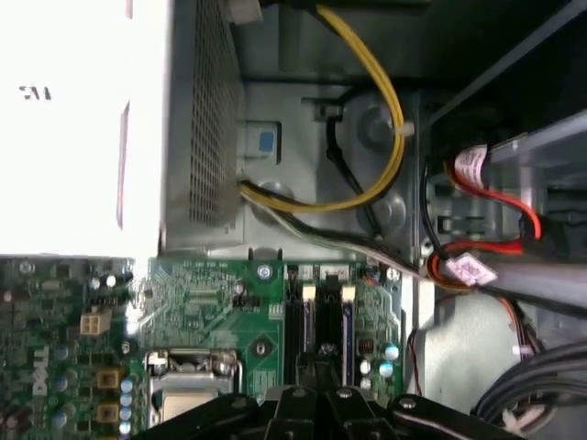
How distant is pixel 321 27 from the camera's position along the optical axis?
0.159 meters

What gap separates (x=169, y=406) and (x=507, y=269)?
0.177 meters

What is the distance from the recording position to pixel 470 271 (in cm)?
13.6

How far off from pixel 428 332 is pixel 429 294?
0.085 ft

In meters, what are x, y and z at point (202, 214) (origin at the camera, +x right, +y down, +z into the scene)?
(-0.025, -0.003, 0.099)

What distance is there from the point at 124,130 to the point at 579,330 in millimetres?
201

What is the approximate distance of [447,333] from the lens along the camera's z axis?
22.3cm

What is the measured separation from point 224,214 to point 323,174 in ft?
0.308

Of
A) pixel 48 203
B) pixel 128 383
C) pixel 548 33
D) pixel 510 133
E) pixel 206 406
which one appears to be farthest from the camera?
pixel 128 383

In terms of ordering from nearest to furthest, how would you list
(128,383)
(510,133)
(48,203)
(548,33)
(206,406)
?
(48,203)
(206,406)
(548,33)
(510,133)
(128,383)

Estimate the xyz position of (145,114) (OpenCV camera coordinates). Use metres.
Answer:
(-0.027, -0.020, 0.065)

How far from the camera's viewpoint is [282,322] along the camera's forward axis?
20.5 centimetres

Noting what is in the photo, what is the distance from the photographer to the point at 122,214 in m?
0.065

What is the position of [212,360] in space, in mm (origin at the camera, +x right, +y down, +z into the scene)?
(-44, 75, 199)

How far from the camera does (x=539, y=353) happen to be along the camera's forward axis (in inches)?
6.18

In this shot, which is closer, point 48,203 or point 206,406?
point 48,203

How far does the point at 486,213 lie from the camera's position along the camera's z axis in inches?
8.53

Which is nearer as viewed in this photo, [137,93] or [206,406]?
[137,93]

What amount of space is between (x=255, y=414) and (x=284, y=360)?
0.108 metres

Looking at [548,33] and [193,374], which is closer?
[548,33]

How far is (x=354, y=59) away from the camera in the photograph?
0.618 feet

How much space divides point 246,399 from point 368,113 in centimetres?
17.9

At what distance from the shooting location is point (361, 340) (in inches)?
7.91
